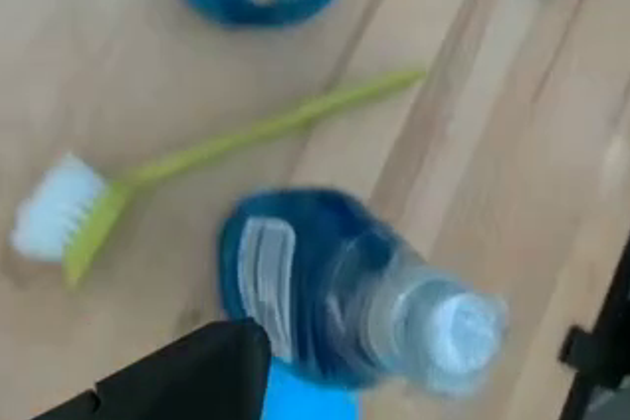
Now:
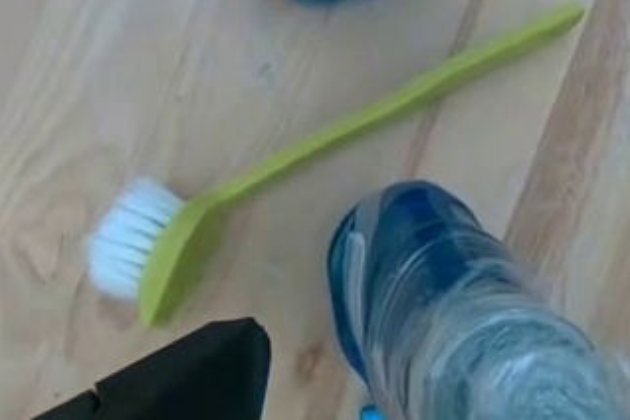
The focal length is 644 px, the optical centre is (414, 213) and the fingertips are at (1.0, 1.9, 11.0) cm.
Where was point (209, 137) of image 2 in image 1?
[121, 126]
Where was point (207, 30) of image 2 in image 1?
[130, 35]
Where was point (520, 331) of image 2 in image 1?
[444, 286]
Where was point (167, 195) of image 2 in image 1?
[94, 174]
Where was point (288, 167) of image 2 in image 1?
[198, 162]
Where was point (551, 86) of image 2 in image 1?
[396, 122]
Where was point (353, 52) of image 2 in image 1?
[250, 74]
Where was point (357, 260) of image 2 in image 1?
[279, 240]
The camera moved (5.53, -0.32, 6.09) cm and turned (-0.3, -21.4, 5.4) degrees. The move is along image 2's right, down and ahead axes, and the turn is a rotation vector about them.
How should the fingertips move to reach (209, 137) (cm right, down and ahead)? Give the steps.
Match in image 1: (121, 126)
Lens distortion: small
With the camera's turn undone = (121, 126) rotated by (0.3, 21.4, -5.4) degrees = (373, 145)
Shift in x = 373 - 209 = 164 px
Pixels from centre = 373 - 414 = -41 px
Depth = (focal length * move right - pixels from centre * move ahead) / shift = (644 * 5.53 - (-41) * 6.09) / 164 = (3561.32 - (-249.69)) / 164 = 3811.01 / 164 = 23.2 cm
Right of the camera = (x - centre x) * depth / focal length = (209 - 414) * 23.2 / 644 = -7.4 cm
Down from the camera = (y - centre y) * depth / focal length = (137 - 213) * 23.2 / 644 = -2.7 cm
Offset = (right, down, depth) - fingertips = (-7.4, -2.7, 23.2) - (1.0, 1.9, 11.0) = (-8.4, -4.6, 12.2) cm
Between the fingers? no
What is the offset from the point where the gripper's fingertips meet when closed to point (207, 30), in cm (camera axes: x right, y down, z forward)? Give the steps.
Match in image 1: (130, 35)
Lens distortion: small
With the camera's turn undone = (130, 35) rotated by (0.3, 21.4, -5.4) degrees = (373, 62)
Shift in x = 373 - 207 = 166 px
Pixels from centre = 373 - 414 = -41 px
Depth = (focal length * move right - pixels from centre * move ahead) / shift = (644 * 5.53 - (-41) * 6.09) / 166 = (3561.32 - (-249.69)) / 166 = 3811.01 / 166 = 23.0 cm
Right of the camera = (x - centre x) * depth / focal length = (207 - 414) * 23.0 / 644 = -7.4 cm
Down from the camera = (y - centre y) * depth / focal length = (30 - 213) * 23.0 / 644 = -6.5 cm
Offset = (right, down, depth) - fingertips = (-7.4, -6.5, 23.0) - (1.0, 1.9, 11.0) = (-8.4, -8.4, 12.0) cm
Between the fingers? no
